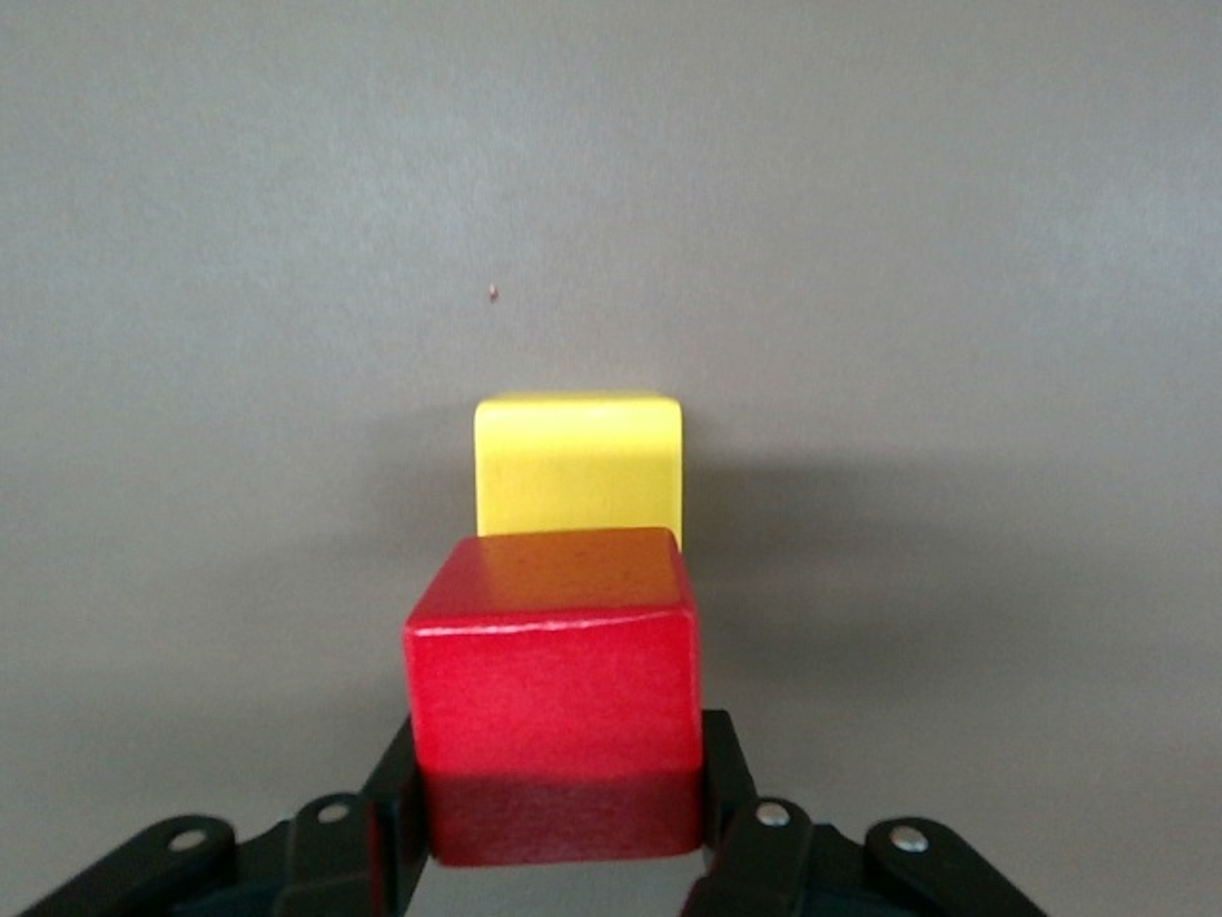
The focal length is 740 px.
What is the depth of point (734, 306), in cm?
21.5
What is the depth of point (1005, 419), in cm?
22.3
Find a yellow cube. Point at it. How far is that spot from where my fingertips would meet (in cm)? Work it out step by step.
Where the fingertips would meet: at (570, 746), depth ~ 16.4 cm
Yellow cube: at (575, 465), depth ~ 18.3 cm
Forward = object depth - fingertip depth = 18.3 - 16.4 = 1.9 cm
Right of the fingertips ~ 0.0 cm
Down from the fingertips ~ -6.3 cm
Distance = sqrt(forward**2 + right**2 + down**2) = sqrt(1.9**2 + 0.0**2 + (-6.3)**2) = 6.6 cm
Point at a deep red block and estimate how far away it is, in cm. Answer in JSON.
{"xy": [550, 669], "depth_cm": 12.6}
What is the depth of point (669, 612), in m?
0.126
